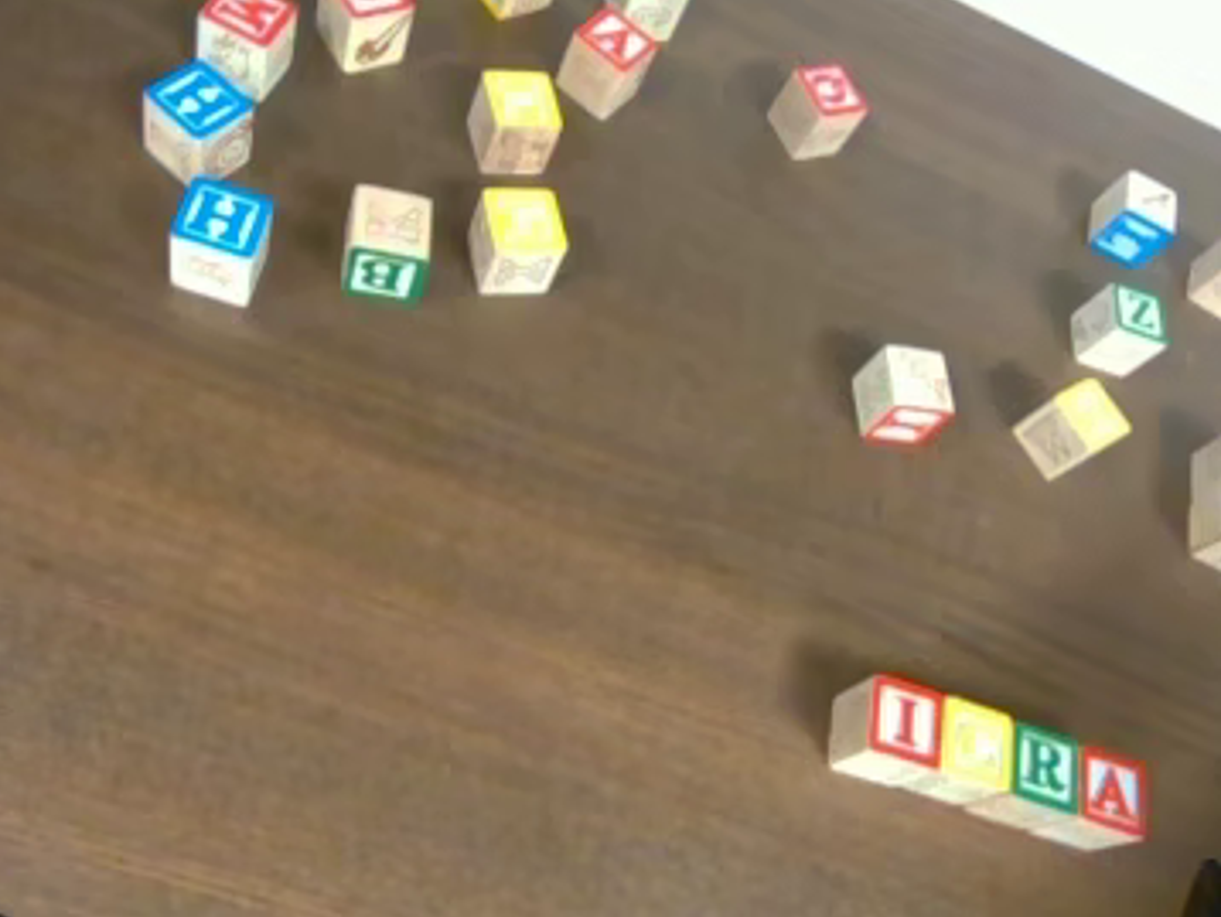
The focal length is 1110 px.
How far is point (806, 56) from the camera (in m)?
0.587
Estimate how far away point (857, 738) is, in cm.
40.9
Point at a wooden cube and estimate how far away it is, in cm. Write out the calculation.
Pixel: (905, 386)
Edge pixels: (854, 395), (949, 395)
Size in the image = 949 - 854 = 95 px
Real size ≈ 4.0 cm
Distance from the camera = focal length × real size / size in the image = 1110 × 4.0 / 95 = 46.7 cm
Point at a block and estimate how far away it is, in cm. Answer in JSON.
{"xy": [1079, 424], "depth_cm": 50.0}
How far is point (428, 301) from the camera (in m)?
0.453
